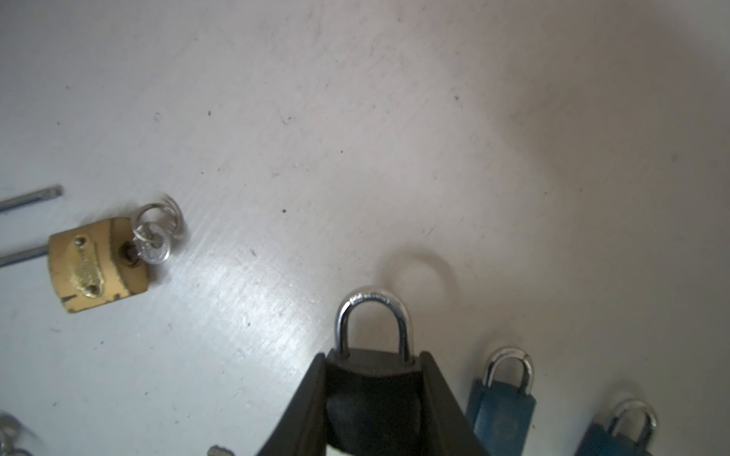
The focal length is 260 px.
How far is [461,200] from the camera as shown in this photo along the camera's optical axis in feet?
0.357

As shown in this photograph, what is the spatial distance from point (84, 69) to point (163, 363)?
0.116 meters

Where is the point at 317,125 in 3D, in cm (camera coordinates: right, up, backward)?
(-2.3, 3.7, -10.4)

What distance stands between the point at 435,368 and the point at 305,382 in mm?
40

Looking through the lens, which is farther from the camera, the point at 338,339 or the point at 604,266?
the point at 604,266

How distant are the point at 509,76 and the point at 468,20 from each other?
27 mm

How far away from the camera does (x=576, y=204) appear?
0.363 ft

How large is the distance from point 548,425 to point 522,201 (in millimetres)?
97

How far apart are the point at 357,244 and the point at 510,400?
0.289 feet

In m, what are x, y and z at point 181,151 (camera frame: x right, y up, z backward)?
(-0.079, 0.027, -0.104)

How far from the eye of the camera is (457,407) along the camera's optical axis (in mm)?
65

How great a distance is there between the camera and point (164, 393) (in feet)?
0.362

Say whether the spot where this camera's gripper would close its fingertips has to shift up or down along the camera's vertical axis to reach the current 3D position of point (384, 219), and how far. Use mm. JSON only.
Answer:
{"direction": "up", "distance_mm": 51}

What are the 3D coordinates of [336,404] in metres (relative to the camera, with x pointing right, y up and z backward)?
(-0.010, -0.047, -0.070)

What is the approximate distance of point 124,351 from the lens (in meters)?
0.109

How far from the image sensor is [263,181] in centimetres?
10.5

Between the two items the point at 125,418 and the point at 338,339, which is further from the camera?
the point at 125,418

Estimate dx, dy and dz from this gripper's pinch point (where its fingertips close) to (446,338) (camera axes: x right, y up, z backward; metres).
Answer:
(0.033, 0.002, -0.018)

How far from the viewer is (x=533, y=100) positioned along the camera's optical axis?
10.7 centimetres

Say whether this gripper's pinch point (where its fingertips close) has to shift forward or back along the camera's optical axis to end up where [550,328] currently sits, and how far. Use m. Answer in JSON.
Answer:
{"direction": "forward", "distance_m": 0.019}

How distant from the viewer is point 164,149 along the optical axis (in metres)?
0.104

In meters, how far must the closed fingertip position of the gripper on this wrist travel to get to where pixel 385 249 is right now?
0.042

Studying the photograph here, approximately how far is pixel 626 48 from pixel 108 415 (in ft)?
0.870

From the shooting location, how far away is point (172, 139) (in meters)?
0.103
